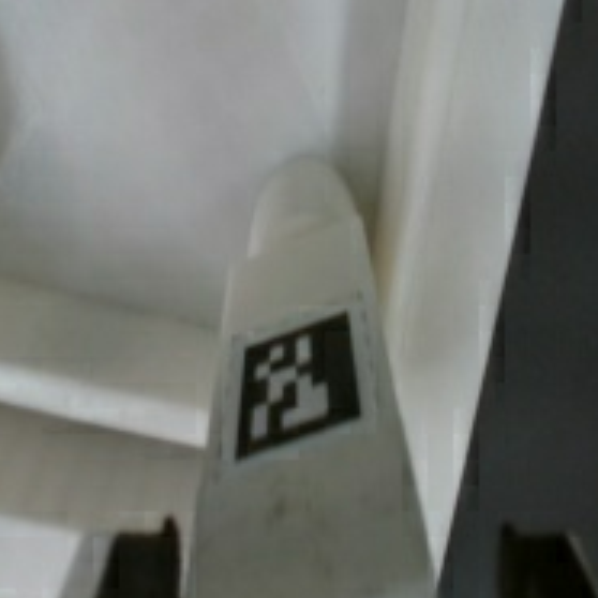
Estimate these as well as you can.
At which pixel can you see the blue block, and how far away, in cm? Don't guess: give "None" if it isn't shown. None
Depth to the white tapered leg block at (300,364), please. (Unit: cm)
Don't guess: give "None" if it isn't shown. 8.8 cm
